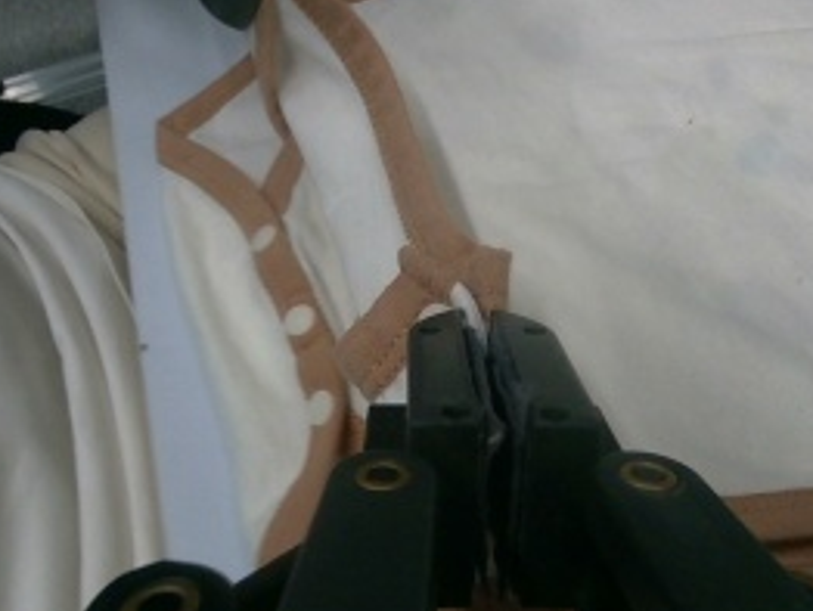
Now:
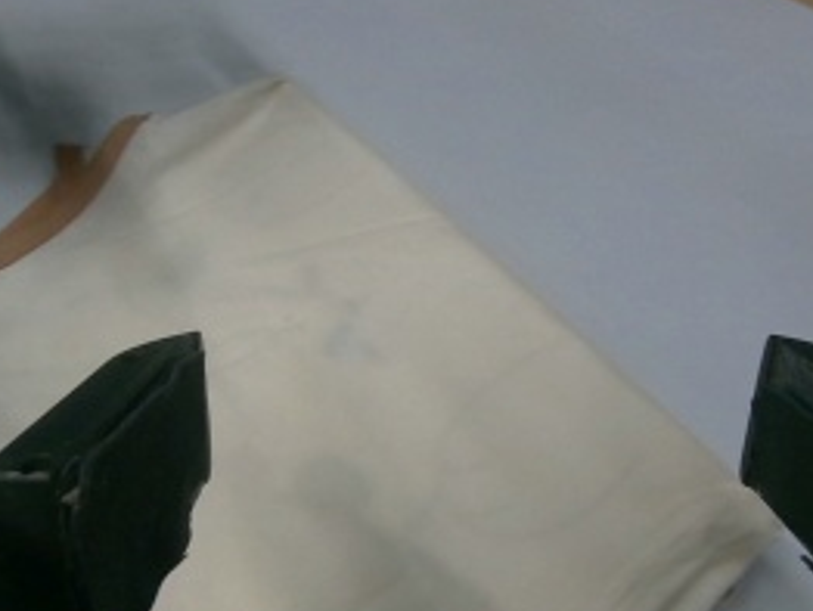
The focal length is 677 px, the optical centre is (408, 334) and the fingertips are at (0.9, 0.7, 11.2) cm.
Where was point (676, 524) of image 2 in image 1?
out of view
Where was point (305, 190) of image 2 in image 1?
out of view
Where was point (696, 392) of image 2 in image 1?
out of view
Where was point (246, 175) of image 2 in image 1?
out of view
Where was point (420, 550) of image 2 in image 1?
out of view
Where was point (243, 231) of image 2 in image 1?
[626, 7]
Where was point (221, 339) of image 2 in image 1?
[611, 132]
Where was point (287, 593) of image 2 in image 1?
[732, 419]
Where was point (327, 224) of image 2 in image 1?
[733, 10]
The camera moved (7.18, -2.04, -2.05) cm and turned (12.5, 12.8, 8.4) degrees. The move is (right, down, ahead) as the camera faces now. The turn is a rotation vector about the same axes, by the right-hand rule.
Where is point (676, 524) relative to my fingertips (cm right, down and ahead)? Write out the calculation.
Match in image 1: out of view, so can't triangulate
Depth by eye ≈ 18.6 cm
Right of the camera = (x - centre x) × depth / focal length = (676 - 408) × 18.6 / 677 = 7.4 cm
Down from the camera = (y - centre y) × depth / focal length = (524 - 334) × 18.6 / 677 = 5.2 cm
Offset = (right, down, depth) - fingertips = (7.4, 5.2, 18.6) - (0.9, 0.7, 11.2) = (6.5, 4.5, 7.4) cm
Between the fingers? no
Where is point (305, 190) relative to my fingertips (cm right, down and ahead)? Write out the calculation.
Match in image 1: out of view, so can't triangulate
Depth by eye ≈ 28.2 cm
Right of the camera = (x - centre x) × depth / focal length = (305 - 408) × 28.2 / 677 = -4.3 cm
Down from the camera = (y - centre y) × depth / focal length = (190 - 334) × 28.2 / 677 = -6.0 cm
Offset = (right, down, depth) - fingertips = (-4.3, -6.0, 28.2) - (0.9, 0.7, 11.2) = (-5.2, -6.7, 17.0) cm
Between the fingers? no
